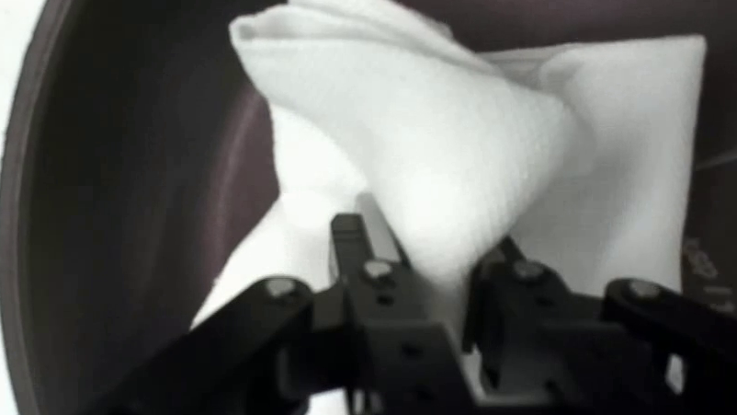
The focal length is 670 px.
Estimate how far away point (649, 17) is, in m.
0.170
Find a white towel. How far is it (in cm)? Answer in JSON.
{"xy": [527, 142], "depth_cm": 14.1}
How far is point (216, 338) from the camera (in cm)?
10.8
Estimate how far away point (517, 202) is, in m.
0.141
